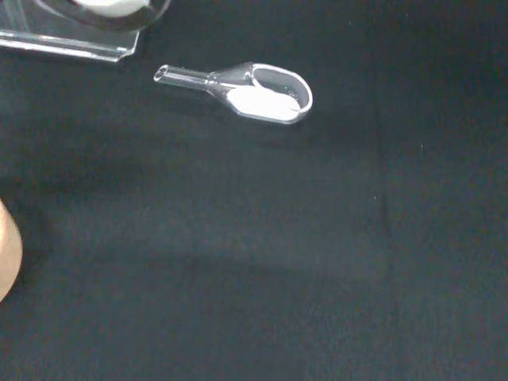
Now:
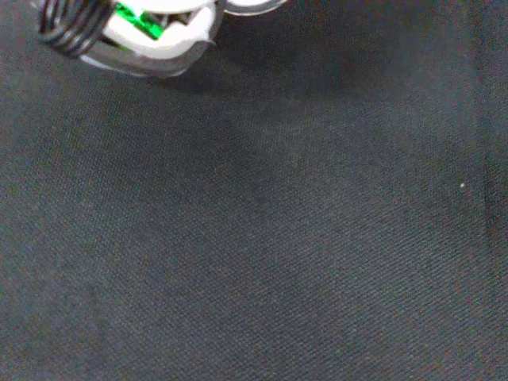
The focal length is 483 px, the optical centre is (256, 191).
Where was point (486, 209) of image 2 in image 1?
[388, 204]
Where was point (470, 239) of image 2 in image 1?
[382, 215]
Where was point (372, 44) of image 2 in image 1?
[340, 138]
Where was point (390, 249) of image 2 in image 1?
[352, 220]
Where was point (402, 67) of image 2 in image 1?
[353, 147]
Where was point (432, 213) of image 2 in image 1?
[367, 206]
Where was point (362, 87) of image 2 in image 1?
[337, 157]
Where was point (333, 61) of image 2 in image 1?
[324, 146]
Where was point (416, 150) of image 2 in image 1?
[360, 182]
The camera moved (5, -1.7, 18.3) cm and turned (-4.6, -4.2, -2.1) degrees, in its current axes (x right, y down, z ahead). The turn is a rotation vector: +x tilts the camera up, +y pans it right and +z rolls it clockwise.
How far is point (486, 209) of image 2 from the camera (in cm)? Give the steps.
In image 1: (388, 204)
Lens distortion: small
Corrected for the turn = (388, 204) rotated by (4.6, 4.2, 2.1) degrees = (427, 171)
Shift in x = 427 - 486 = -59 px
Pixels from centre = 427 - 256 = 171 px
Depth = (focal length * move right - pixels from centre * move ahead) / shift = (483 * 5 - 171 * 18.3) / (-59) = (2415 - 3129.3) / (-59) = -714.3 / (-59) = 12.1 cm
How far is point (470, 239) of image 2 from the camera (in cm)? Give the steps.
In image 1: (382, 215)
Lens distortion: small
Corrected for the turn = (382, 215) rotated by (4.6, 4.2, 2.1) degrees = (420, 182)
Shift in y = 182 - 239 = -57 px
Pixels from centre = 182 - 191 = -9 px
Depth = (focal length * move down - pixels from centre * move ahead) / shift = (483 * (-1.7) - (-9) * 18.3) / (-57) = (-821.1 - (-164.7)) / (-57) = -656.4 / (-57) = 11.5 cm
